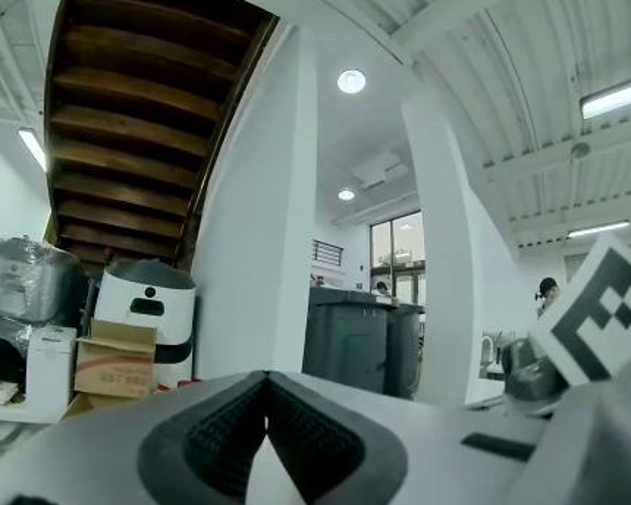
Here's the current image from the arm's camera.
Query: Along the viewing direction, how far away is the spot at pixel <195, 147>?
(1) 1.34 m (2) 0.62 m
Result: (1)
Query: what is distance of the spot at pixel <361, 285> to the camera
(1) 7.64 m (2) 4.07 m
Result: (1)
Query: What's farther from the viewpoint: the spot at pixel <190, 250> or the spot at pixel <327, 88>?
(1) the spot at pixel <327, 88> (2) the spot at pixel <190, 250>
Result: (1)
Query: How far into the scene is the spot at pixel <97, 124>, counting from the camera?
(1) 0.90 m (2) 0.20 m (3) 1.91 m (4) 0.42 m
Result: (1)
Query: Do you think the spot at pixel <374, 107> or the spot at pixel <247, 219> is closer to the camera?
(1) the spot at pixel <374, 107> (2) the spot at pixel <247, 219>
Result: (2)
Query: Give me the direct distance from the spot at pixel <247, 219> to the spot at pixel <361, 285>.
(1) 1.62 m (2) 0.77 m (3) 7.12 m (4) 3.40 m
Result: (3)
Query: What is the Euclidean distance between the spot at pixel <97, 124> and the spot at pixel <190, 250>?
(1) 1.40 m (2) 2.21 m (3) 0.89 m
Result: (1)
